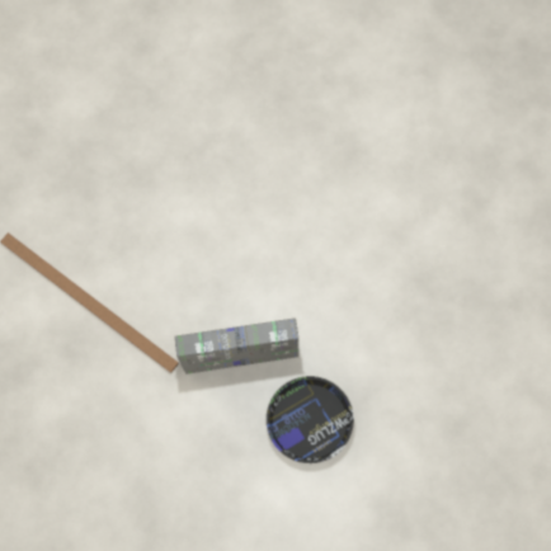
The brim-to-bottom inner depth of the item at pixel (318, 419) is 11 millimetres.
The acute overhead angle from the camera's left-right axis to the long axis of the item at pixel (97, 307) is 38°.
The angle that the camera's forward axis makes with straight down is 19°.
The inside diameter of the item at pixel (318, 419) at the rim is 71 millimetres.
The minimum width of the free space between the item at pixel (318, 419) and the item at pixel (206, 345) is 21 millimetres.
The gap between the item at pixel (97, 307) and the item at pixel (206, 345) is 5 millimetres.
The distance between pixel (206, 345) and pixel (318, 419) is 122 millimetres.
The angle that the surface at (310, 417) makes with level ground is 0°.
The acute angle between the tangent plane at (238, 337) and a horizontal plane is 0°.
